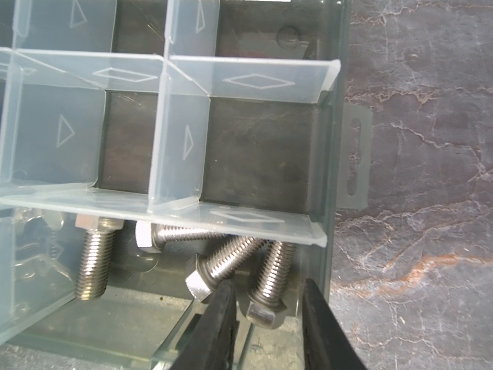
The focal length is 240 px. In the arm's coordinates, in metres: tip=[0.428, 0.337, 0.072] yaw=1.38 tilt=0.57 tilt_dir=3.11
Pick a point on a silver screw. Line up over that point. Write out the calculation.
Silver screw: at (101, 227)
Where the gripper would land: (273, 266)
Gap right in the picture ≈ -0.099 m
Gap up in the picture ≈ 0.020 m
Picture right, in the arm's axes = (cos(yaw), sin(yaw)) = (cos(1.38), sin(1.38)) = (0.190, 0.982)
Picture up, in the arm's axes = (-sin(yaw), cos(yaw)) = (-0.982, 0.190)
Move = gap right × picture right + gap up × picture up = -0.099 × (0.190, 0.982) + 0.020 × (-0.982, 0.190) = (-0.038, -0.093) m
Goal = tip + move = (0.428, 0.337) + (-0.038, -0.093) = (0.390, 0.244) m
Distance to move = √((-0.038)² + (-0.093)²) = 0.100 m
Lined up already (within 0.02 m)? 0.100 ≥ 0.02, so no
